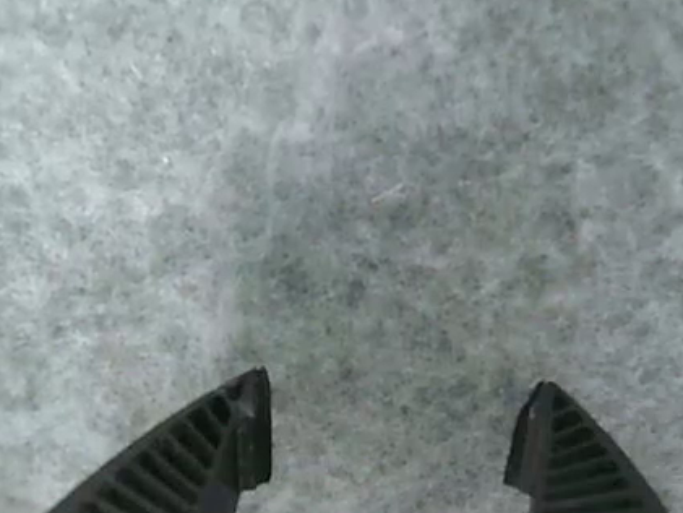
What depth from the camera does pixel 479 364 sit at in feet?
0.411

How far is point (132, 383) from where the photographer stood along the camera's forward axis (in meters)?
0.127

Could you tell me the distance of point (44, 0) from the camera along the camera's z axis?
123mm

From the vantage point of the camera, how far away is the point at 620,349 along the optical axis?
125mm

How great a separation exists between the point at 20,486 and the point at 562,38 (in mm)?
121

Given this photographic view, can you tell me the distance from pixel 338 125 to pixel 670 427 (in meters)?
0.077

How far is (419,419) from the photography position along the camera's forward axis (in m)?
0.127

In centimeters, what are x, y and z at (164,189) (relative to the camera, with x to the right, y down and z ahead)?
(-3.0, -1.1, 12.5)

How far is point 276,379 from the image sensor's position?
0.127 metres

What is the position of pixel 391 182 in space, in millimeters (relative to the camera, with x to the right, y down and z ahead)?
(8, -12, 123)

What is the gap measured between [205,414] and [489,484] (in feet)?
0.171

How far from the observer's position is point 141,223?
12.5 centimetres

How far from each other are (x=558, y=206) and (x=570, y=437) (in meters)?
0.038

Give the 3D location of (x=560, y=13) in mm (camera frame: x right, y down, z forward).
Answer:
(35, -39, 119)

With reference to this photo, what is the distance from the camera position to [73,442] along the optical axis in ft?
0.421

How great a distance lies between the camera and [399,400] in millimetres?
126

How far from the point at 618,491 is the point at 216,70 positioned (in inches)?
3.49
